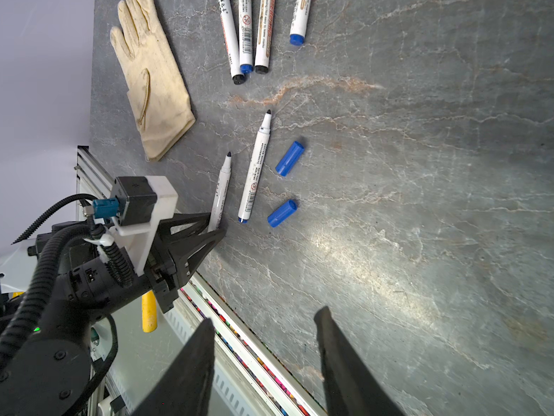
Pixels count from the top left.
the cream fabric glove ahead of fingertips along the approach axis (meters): 0.335
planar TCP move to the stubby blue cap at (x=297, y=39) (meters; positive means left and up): -0.030, 0.110
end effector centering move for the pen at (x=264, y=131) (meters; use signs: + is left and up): 0.000, 0.031
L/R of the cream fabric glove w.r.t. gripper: left
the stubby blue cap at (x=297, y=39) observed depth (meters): 0.220
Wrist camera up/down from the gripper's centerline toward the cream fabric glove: up
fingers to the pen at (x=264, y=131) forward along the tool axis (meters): 0.192
